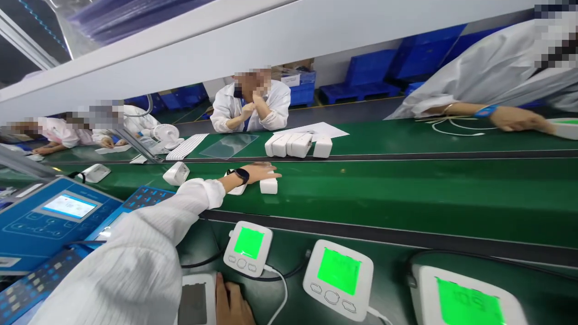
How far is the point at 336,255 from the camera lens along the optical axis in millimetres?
341

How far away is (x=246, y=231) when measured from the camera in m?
0.354

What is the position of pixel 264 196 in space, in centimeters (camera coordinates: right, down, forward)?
(-8.5, 16.6, 54.5)

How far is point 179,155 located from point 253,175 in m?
0.562

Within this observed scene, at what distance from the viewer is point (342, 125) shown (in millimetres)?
1040

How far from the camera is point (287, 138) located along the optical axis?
0.659 meters

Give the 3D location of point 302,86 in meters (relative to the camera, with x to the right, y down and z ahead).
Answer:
(0.221, -1.813, 2.902)

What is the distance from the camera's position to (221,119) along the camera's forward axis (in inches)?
33.47

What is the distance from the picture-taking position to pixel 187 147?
0.760 m

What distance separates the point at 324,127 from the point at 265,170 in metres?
0.582

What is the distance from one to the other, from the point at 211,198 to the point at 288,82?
10.611 feet

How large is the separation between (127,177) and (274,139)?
41.59 inches

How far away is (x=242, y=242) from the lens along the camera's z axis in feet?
1.111

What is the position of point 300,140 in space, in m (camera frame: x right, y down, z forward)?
(0.042, -0.114, 0.639)

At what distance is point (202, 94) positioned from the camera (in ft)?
16.940

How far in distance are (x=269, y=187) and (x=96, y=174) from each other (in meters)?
1.008

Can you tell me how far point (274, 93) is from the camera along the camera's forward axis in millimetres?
864
